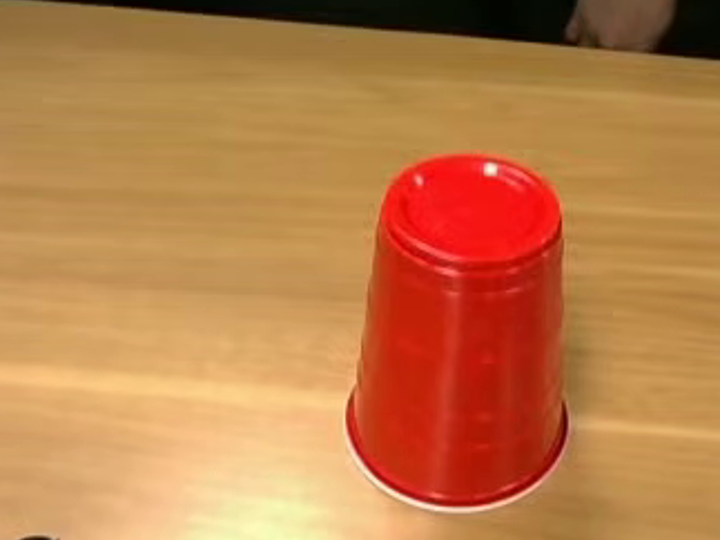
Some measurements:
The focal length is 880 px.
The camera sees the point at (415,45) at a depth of 63 centimetres.
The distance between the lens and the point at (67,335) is 41 centimetres.
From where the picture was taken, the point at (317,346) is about 41 centimetres away.
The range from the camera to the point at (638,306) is 42 centimetres.
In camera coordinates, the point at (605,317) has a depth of 41 centimetres.
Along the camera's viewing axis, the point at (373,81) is 59 centimetres out.
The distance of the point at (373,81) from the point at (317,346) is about 25 centimetres.
